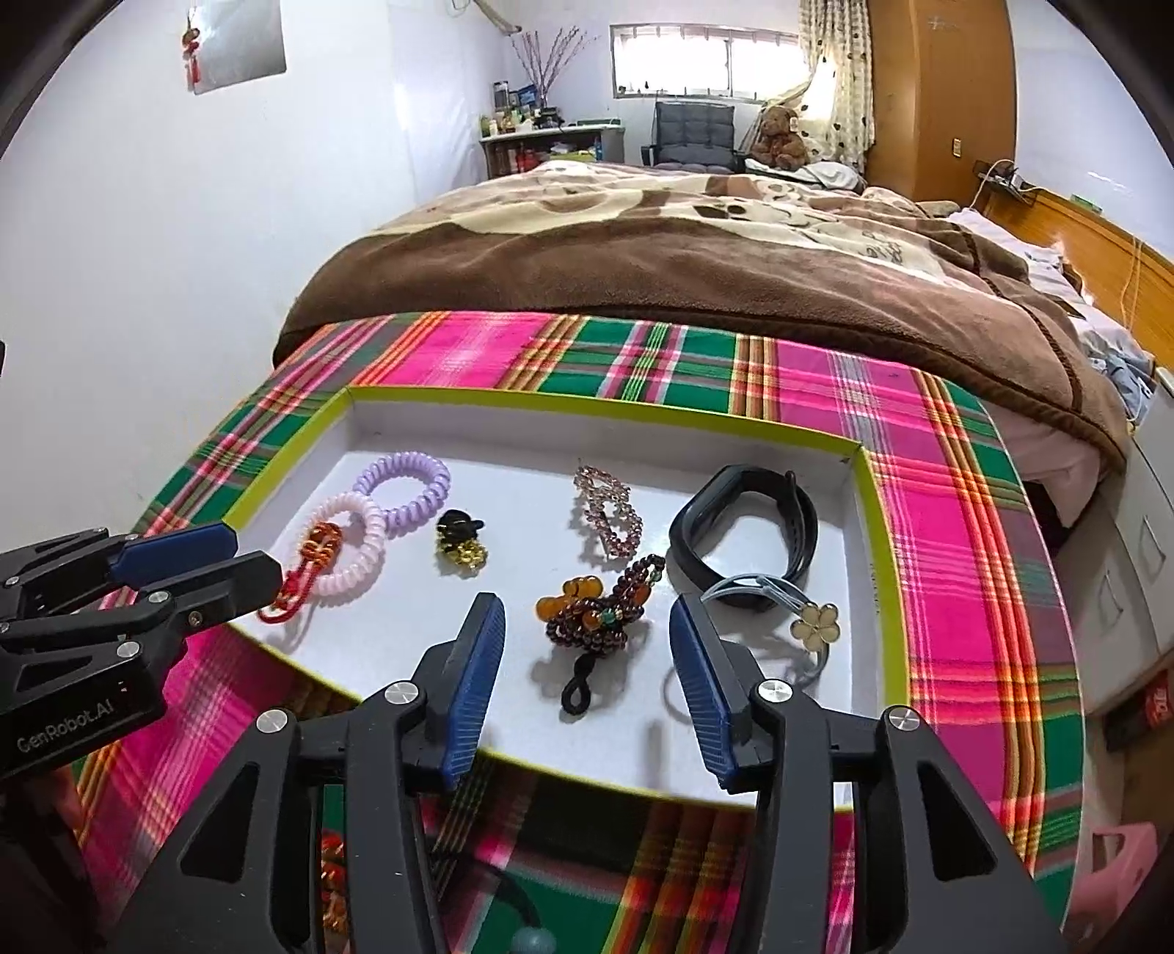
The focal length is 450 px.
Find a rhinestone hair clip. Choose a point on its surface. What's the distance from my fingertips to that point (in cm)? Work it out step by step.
Where the fingertips would meet: at (587, 617), depth ~ 12.9 cm
Rhinestone hair clip: at (610, 514), depth ~ 19.5 cm
Ahead = object depth - fingertip depth = 19.5 - 12.9 = 6.6 cm
Right of the fingertips ~ 1.0 cm
Down from the fingertips ~ -2.7 cm
Total distance = sqrt(ahead**2 + right**2 + down**2) = sqrt(6.6**2 + 1.0**2 + (-2.7)**2) = 7.2 cm
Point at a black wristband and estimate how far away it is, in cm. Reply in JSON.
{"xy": [742, 536], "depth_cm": 18.2}
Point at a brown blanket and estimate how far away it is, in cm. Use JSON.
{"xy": [698, 265], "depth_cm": 58.3}
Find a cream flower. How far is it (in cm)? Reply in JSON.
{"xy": [811, 624], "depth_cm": 12.8}
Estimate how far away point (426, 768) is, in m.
0.063
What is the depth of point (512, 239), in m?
0.655
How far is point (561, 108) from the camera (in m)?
2.018
